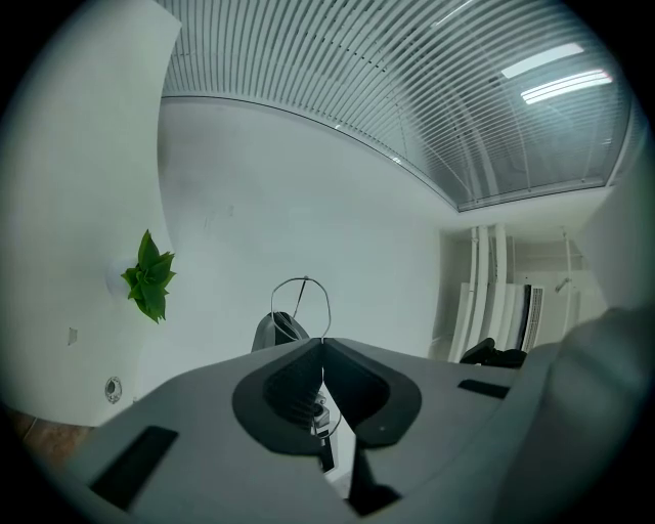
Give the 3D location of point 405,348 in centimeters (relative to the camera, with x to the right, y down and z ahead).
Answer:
(60.1, 66.8, 102.6)

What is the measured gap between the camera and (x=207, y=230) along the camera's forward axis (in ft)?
1.715

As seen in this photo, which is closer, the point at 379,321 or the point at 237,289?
the point at 237,289

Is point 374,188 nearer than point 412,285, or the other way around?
point 374,188

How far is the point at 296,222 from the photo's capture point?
2.259 feet

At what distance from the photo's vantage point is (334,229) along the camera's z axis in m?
0.772

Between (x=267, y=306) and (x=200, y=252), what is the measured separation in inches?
14.02

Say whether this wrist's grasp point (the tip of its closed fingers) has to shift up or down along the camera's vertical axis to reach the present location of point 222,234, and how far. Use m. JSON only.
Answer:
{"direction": "up", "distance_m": 0.164}

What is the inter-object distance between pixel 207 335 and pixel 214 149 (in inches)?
30.49

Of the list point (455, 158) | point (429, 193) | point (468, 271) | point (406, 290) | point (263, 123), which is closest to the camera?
point (263, 123)

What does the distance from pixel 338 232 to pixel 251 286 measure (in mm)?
484

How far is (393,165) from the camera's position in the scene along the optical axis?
0.605 metres

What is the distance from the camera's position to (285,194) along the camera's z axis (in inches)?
26.26

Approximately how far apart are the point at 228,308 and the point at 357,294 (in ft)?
2.063

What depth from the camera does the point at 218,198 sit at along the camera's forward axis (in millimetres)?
540

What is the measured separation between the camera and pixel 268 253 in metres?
0.632

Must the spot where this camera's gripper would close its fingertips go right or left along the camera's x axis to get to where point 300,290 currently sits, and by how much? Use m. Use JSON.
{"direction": "left", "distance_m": 0.132}

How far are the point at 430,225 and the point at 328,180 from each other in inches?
39.86

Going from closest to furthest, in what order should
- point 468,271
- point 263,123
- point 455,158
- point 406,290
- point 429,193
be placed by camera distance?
point 263,123 → point 455,158 → point 429,193 → point 406,290 → point 468,271

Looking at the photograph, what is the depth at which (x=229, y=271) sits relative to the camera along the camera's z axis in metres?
0.561

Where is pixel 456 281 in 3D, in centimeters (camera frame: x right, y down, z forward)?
(149.3, 23.1, 147.5)

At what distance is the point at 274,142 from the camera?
1.654 ft

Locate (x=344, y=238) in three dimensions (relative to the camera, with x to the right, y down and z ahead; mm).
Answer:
(87, -121, 797)

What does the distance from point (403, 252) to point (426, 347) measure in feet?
3.108

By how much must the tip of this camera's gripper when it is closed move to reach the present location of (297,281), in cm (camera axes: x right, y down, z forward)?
(-14.5, 3.6, 57.2)

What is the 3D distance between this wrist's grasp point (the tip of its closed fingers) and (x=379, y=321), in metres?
0.903
